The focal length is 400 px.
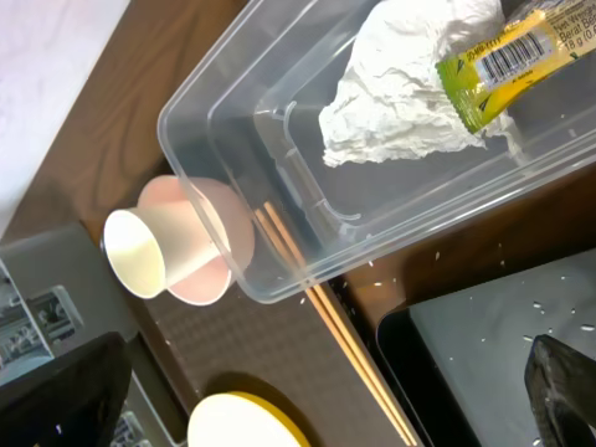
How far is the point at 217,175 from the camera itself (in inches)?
10.48

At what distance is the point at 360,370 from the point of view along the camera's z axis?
0.342m

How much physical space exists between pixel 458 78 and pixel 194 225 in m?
0.232

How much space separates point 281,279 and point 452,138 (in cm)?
13.4

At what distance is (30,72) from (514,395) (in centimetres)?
51.2

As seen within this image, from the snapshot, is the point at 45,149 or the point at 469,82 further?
the point at 45,149

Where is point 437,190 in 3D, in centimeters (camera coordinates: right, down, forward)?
(9.2, -2.2, 26.0)

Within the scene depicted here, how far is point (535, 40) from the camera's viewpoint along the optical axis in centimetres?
17.8

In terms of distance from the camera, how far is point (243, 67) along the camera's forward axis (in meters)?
0.239

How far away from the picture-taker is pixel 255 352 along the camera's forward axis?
16.57 inches

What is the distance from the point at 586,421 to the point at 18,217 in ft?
2.553

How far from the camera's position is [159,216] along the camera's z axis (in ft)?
1.056

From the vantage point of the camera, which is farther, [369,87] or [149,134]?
[149,134]

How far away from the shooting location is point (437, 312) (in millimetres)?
290

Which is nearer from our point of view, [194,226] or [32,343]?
[194,226]

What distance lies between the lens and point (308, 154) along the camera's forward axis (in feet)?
1.021

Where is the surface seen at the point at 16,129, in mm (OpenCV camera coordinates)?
(-321, -108, 478)
